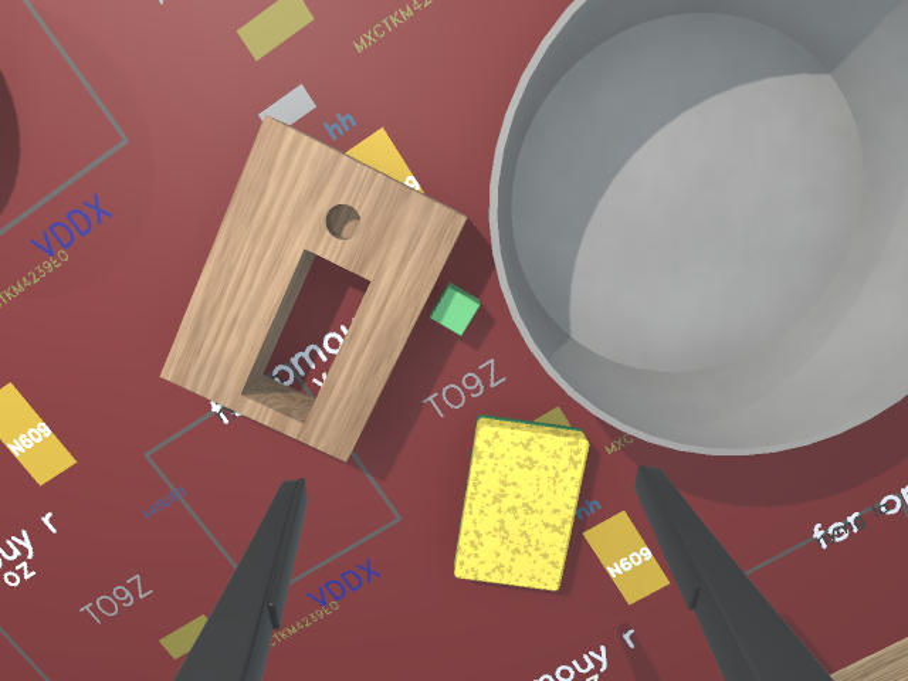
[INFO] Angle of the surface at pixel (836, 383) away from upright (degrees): 6
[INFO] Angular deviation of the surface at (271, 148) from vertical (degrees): 90
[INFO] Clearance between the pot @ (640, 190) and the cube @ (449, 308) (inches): 1.0
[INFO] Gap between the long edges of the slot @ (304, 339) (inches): 1.6
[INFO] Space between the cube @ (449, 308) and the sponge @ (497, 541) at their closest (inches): 2.4
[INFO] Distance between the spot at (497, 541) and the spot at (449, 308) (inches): 6.3
